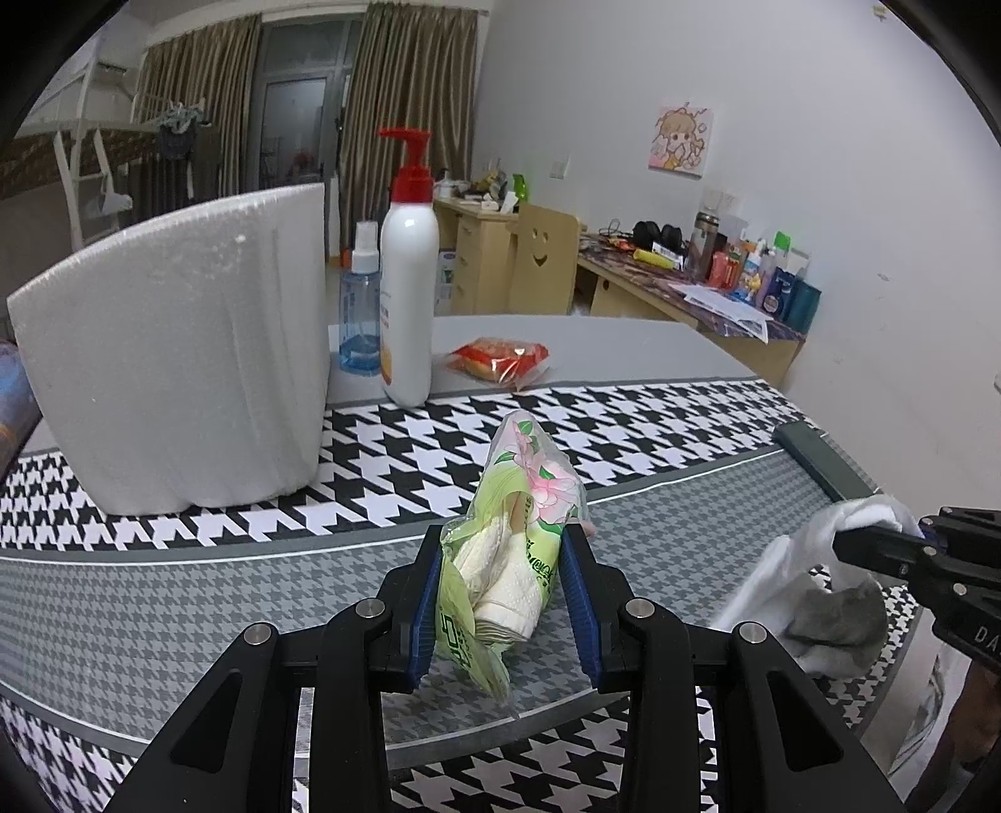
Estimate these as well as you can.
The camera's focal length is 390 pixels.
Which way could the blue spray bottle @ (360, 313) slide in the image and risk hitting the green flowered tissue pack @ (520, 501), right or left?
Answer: Right
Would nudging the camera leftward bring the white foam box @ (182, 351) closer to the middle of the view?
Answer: Yes
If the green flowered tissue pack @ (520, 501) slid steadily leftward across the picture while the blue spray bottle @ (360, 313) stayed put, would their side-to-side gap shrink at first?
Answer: Yes
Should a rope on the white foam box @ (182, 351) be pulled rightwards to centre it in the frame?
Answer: Yes
